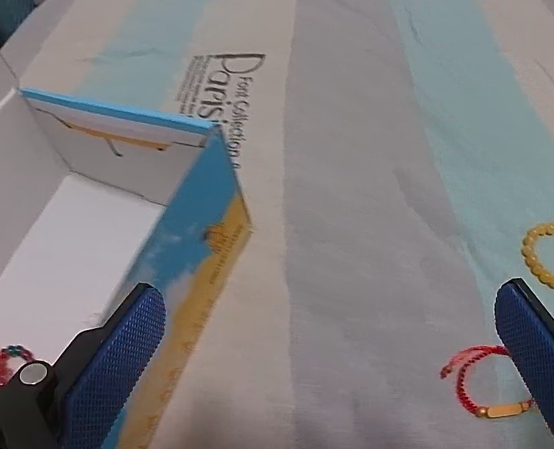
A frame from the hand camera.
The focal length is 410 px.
Prompt: Please determine how far apart the spot at pixel x=535, y=353 and the spot at pixel x=391, y=135 are. [centimeters]
Response: I'd say 33.9 centimeters.

Prompt: Is it the case that the spot at pixel x=535, y=353 is closer to the camera than the spot at pixel x=382, y=5?
Response: Yep.

Prompt: Estimate depth: the spot at pixel x=17, y=5. [centimeters]
Response: About 69.9 centimeters.

Prompt: Say which is more distant from the camera: the spot at pixel x=361, y=238 or the spot at pixel x=390, y=335.
Response: The spot at pixel x=361, y=238 is further.

Prompt: between the spot at pixel x=391, y=135 and the spot at pixel x=469, y=17 which is further from camera
Response: My answer is the spot at pixel x=469, y=17.

Prompt: Find the distance between the spot at pixel x=382, y=5 and the spot at pixel x=469, y=17. [centimeters]
Response: Roughly 13.6 centimeters in a straight line.

